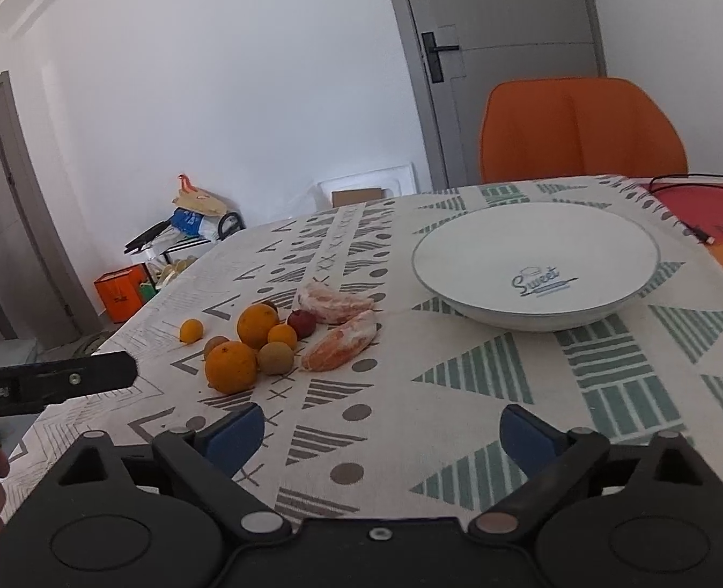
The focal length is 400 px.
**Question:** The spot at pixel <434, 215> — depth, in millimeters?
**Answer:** The camera is 510mm from the spot at pixel <434, 215>.

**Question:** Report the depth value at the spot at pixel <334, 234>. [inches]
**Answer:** Around 21.3in.

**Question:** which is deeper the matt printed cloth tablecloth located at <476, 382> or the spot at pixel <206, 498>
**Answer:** The matt printed cloth tablecloth located at <476, 382> sits farther back.

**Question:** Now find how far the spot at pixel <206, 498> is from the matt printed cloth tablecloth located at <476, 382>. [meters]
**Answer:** ~0.208m

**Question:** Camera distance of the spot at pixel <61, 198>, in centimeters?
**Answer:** The spot at pixel <61, 198> sits about 209.8cm away.

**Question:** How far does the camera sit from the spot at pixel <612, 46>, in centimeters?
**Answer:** It's roughly 117.3cm from the lens.

